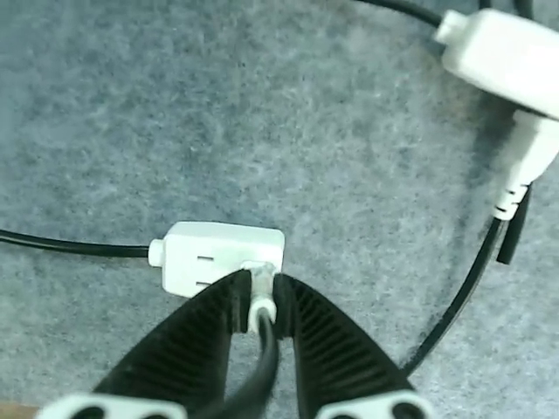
Prompt: Can you tell if point 17,127 is closer to the camera than the white socket block at 507,56? True or false?
Response: false

Prompt: Let me know the depth of the small white two-prong plug at 259,291. Round it. Answer in a sentence.
Response: Measured from the camera, the small white two-prong plug at 259,291 is 5in away.

Prompt: What distance separates the white outlet socket at 218,257 from the camera? Round it. Answer in a sentence.
Response: The white outlet socket at 218,257 appears at a camera distance of 6in.

Prompt: What's the as-the-crow-flies distance from the white socket block at 507,56 to the white outlet socket at 218,257? Round it. Answer in a sentence.
Response: In the real scene, the white socket block at 507,56 and the white outlet socket at 218,257 are separated by 5in, point to point.

